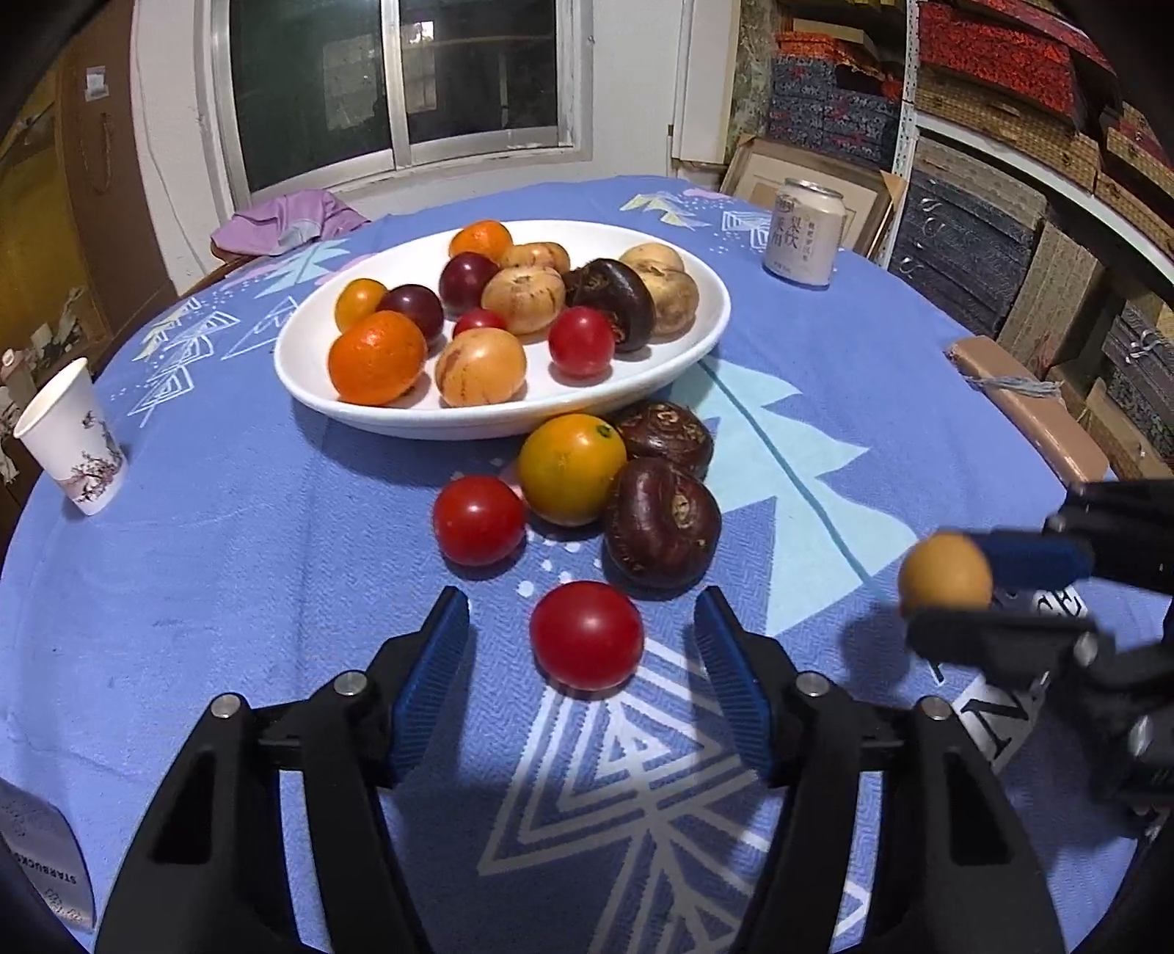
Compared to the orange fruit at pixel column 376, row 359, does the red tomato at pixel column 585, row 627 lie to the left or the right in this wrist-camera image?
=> right
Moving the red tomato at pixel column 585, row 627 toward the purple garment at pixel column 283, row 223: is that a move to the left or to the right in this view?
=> left
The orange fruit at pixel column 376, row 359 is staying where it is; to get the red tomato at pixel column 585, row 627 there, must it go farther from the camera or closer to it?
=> farther
